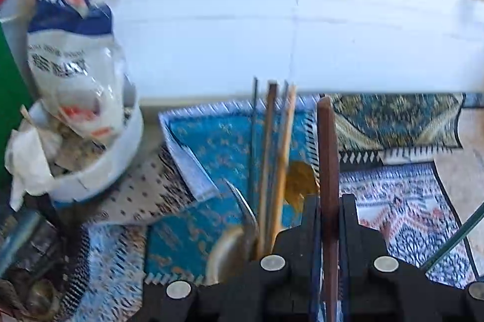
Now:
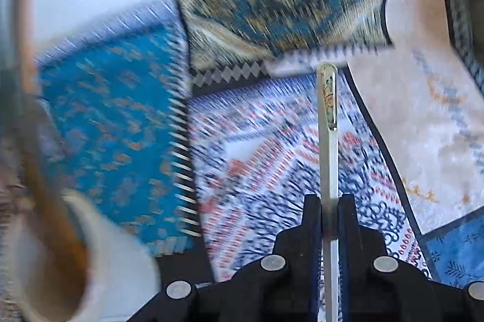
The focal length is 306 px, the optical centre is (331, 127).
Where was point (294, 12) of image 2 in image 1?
[399, 117]
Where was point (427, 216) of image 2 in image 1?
[482, 264]
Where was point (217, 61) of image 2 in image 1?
[344, 147]
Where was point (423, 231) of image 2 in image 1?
[480, 274]
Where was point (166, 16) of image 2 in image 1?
[310, 106]
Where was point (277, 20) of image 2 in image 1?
[386, 121]
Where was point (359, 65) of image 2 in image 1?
[441, 160]
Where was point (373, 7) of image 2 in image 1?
[451, 117]
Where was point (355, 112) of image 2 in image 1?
[439, 194]
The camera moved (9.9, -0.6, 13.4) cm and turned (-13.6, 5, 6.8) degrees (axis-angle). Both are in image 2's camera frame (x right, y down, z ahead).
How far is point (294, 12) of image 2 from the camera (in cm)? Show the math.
Match in image 1: (399, 117)
Lens distortion: too large to triangulate
Depth ≈ 33.2 cm
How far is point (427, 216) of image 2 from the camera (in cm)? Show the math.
Match in image 1: (482, 264)
Lens distortion: too large to triangulate
Depth ≈ 25.3 cm
